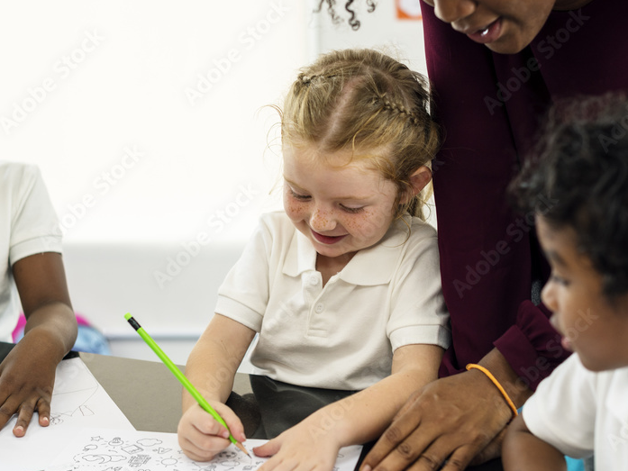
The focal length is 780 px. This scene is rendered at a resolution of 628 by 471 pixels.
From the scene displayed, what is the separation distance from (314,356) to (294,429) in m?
0.30

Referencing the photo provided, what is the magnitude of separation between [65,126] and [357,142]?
1780 mm

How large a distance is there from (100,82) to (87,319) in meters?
0.84

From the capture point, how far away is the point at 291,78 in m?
2.48

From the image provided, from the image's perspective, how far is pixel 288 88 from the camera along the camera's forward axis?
128cm

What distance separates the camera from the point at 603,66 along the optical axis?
1015mm

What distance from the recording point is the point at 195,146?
2669mm

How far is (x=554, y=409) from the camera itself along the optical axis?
2.84 ft

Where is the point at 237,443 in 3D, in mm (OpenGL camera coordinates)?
(-95, -258, -967)

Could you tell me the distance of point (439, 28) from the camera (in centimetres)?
115

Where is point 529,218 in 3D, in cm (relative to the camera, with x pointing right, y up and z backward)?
(32, 3, -116)

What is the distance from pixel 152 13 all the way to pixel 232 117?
17.1 inches

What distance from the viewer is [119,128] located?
104 inches

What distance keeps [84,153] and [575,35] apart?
1999 mm

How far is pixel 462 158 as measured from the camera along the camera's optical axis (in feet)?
3.87

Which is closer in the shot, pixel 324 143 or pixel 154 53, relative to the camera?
pixel 324 143

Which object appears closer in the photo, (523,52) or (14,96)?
(523,52)

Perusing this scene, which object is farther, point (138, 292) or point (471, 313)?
point (138, 292)

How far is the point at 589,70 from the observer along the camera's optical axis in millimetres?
1027

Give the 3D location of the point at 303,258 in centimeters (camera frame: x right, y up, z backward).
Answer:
(-2, -4, -128)

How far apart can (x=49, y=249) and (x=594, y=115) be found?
42.8 inches
